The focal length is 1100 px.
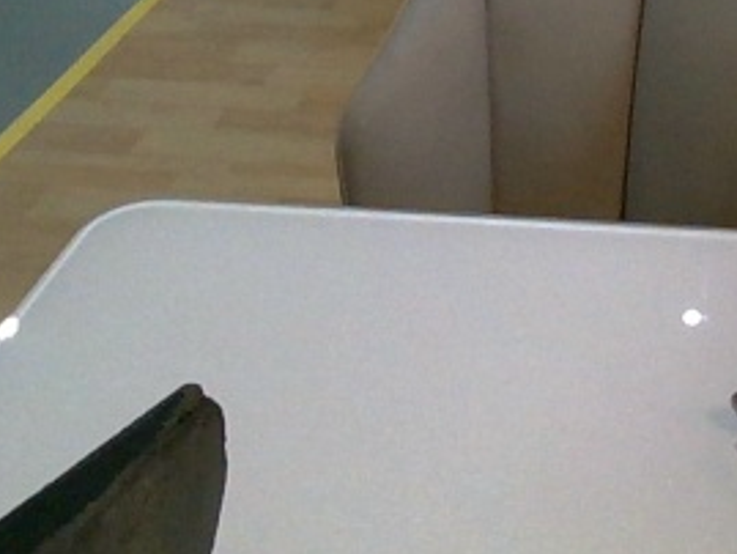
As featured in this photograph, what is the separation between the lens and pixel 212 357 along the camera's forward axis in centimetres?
68.5

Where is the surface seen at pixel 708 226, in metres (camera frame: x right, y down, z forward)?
(0.297, -0.043, 0.927)

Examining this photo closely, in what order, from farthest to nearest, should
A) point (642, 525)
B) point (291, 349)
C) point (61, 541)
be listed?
point (291, 349) → point (642, 525) → point (61, 541)

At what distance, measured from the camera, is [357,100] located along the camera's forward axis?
90.5 cm

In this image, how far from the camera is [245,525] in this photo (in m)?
0.567

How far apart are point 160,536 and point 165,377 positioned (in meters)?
0.592

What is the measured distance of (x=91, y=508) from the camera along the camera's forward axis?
85 mm

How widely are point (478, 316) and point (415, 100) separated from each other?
0.274 m

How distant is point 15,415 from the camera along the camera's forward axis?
654 mm

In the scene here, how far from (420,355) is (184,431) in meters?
0.574

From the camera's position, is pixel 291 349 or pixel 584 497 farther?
pixel 291 349

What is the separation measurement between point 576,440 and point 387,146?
0.384 meters

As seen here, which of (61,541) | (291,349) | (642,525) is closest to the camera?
(61,541)

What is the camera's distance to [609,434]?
58.9 cm

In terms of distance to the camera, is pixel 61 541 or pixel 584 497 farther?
pixel 584 497

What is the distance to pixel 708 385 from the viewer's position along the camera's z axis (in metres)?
0.613

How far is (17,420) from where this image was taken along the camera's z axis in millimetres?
652

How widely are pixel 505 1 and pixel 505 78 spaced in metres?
0.066

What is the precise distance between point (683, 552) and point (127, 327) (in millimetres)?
373

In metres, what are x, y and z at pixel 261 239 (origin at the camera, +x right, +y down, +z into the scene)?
(-0.072, -0.027, 0.791)

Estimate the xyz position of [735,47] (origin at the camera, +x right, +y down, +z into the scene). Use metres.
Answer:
(0.300, -0.188, 0.858)

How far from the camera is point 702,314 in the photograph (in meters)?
0.668

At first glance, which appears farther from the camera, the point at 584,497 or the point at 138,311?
the point at 138,311
